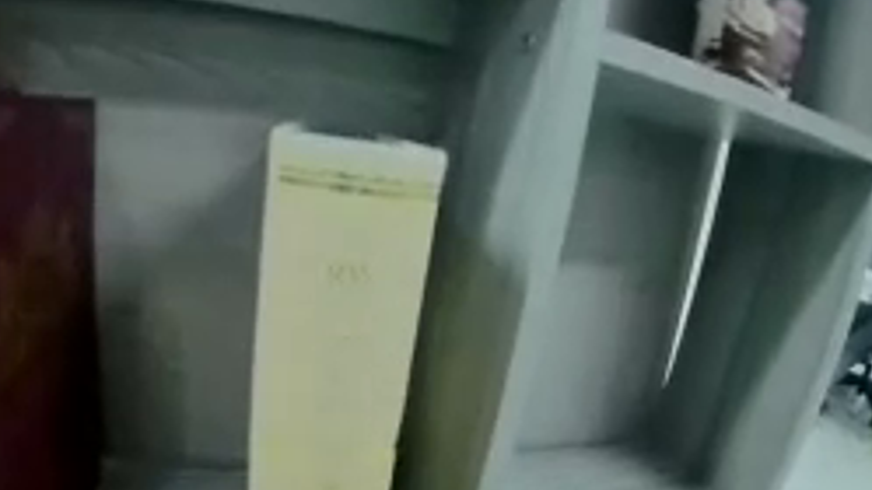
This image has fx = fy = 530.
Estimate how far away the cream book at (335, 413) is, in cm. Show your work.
Real size ≈ 4.5 cm
Edge pixels: (249, 403), (402, 422)
Apparent size = √((402 − 249)² + (422 − 403)²) = 154 px
Distance = focal length × real size / apparent size = 530 × 4.5 / 154 = 15.5 cm
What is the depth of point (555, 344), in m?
0.380
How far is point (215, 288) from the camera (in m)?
0.291
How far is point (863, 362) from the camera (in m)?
2.322
